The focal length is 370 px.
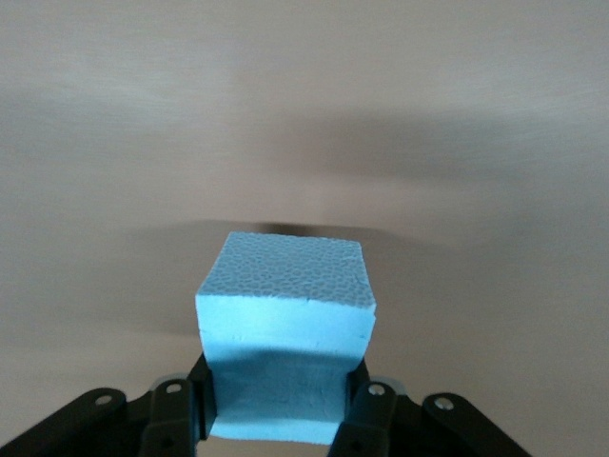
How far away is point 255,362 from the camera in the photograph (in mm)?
117

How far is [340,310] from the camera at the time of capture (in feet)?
0.36

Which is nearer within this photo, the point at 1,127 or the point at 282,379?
the point at 282,379

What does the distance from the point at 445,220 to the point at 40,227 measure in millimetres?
217

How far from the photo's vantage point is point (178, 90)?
0.582 ft

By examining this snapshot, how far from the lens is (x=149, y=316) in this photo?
0.21 m

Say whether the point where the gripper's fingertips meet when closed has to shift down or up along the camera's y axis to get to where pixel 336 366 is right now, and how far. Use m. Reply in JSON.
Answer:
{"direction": "up", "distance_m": 0.020}

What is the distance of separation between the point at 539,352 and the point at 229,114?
226mm

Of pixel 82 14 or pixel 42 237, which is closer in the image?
pixel 82 14

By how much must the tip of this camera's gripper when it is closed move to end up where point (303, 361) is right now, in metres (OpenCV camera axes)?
(0.009, -0.022, -0.048)

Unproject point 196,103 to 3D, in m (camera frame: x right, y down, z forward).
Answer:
(-0.054, -0.063, 0.179)

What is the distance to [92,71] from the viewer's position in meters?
0.17

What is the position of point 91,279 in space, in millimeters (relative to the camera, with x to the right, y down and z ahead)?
(-120, 26, 203)

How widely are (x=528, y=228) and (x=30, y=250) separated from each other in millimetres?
271

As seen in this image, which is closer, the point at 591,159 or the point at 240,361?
the point at 240,361

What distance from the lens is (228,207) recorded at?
0.19 metres

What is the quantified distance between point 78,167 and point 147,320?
91 millimetres

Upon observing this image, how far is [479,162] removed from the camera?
190 mm

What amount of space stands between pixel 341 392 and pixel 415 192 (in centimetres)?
11.3

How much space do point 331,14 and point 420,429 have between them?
0.17 m

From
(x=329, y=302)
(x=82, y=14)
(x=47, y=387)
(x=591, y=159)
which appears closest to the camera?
(x=329, y=302)

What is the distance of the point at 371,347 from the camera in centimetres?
21.9

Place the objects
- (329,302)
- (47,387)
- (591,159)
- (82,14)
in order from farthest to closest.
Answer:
1. (47,387)
2. (591,159)
3. (82,14)
4. (329,302)

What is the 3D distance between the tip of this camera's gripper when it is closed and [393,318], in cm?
7.9

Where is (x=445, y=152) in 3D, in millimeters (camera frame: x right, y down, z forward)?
(71, -41, 188)

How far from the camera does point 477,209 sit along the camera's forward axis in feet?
0.65

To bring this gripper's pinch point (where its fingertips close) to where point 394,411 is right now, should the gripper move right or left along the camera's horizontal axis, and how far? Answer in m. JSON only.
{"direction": "right", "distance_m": 0.036}
